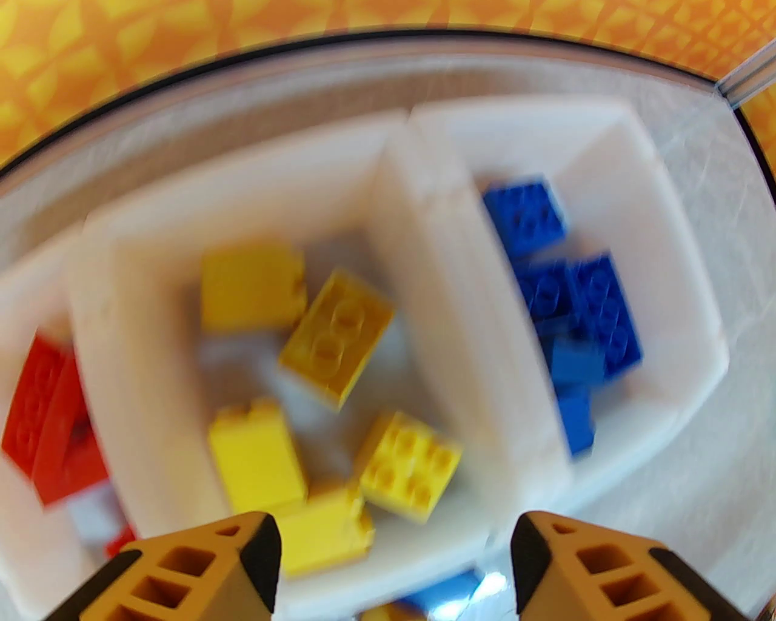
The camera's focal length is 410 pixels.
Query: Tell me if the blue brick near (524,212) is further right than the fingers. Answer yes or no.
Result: yes
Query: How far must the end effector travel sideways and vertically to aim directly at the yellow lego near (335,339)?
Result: Translate 1.2 cm left and 0.1 cm up.
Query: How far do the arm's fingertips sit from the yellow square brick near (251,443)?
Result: Roughly 7.4 cm.
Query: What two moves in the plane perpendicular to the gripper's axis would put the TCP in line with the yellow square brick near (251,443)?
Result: Shift 4.5 cm left and 2.6 cm down.
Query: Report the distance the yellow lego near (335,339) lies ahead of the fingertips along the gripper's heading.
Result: 8.6 cm from the fingertips.
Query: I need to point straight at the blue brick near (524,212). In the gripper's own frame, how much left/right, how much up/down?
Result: It's 7.1 cm right and 5.0 cm up.
